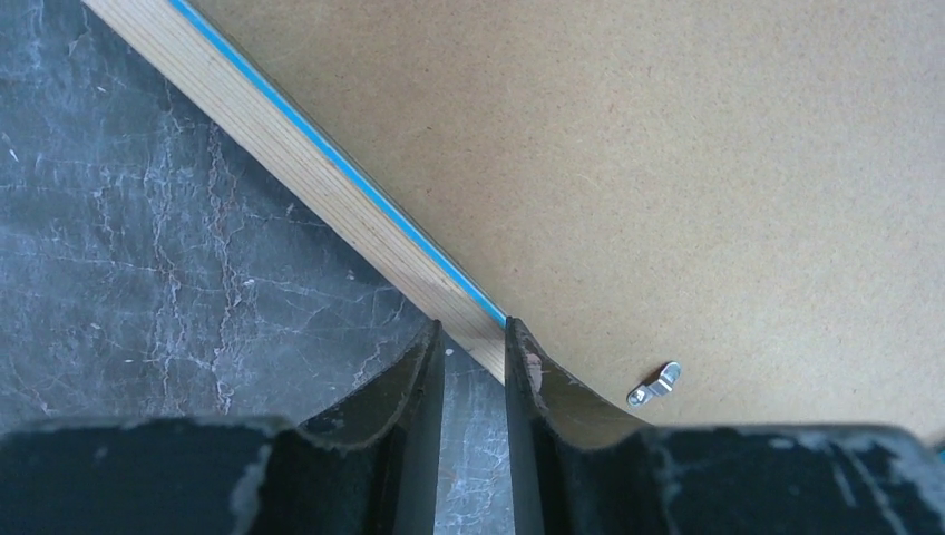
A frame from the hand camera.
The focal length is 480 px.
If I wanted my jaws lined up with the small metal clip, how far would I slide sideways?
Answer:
right by 2.7 inches
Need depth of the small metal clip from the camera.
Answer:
6.9 inches
